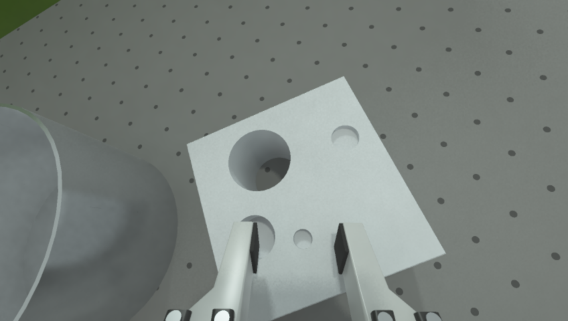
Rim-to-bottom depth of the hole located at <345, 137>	0.3 cm
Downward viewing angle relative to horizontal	70°
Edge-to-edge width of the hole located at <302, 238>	1.0 cm
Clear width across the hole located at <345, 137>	1.6 cm
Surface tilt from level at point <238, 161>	90°
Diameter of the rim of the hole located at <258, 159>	3.9 cm
